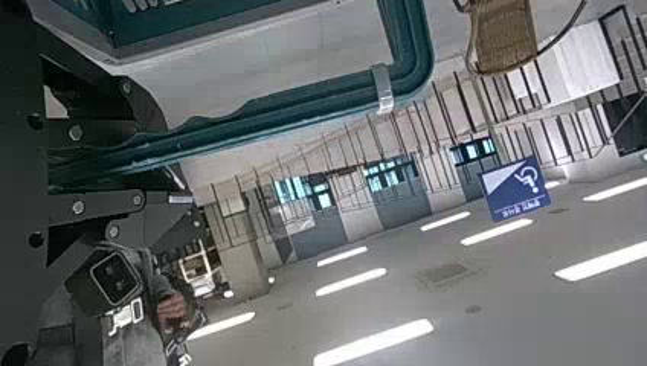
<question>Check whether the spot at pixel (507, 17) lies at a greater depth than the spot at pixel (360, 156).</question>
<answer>No</answer>
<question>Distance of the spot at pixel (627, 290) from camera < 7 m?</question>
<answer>Yes</answer>
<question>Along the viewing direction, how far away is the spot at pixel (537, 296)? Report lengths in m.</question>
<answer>3.25</answer>
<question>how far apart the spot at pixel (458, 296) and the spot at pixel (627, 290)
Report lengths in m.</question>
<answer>1.52</answer>
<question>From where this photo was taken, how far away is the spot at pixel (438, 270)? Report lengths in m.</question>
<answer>4.81</answer>
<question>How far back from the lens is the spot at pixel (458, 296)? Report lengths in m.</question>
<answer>3.88</answer>
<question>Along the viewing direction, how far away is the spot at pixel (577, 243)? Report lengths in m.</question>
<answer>4.09</answer>
